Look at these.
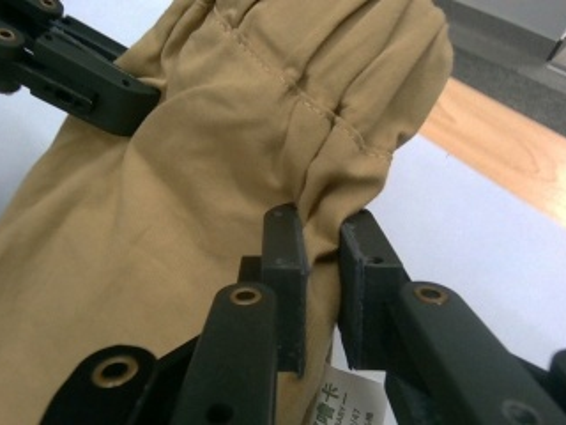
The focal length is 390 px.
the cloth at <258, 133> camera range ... 9.4 cm
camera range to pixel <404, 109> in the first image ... 9.2 cm
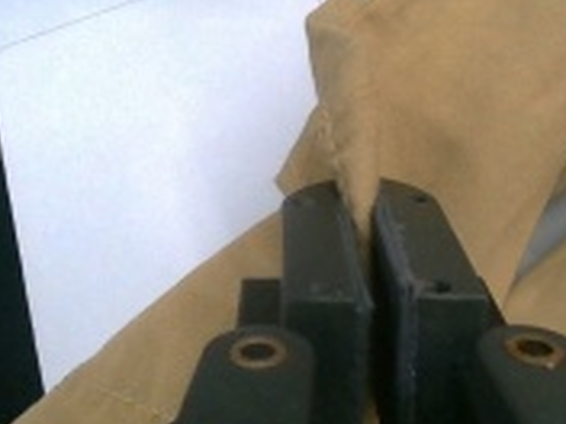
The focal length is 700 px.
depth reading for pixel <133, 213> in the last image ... 19.2 cm
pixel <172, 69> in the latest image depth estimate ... 21.7 cm
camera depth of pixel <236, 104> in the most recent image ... 20.7 cm
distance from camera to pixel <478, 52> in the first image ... 136.2 cm
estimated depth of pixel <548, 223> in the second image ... 18.0 cm
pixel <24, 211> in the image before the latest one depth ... 13.8 cm
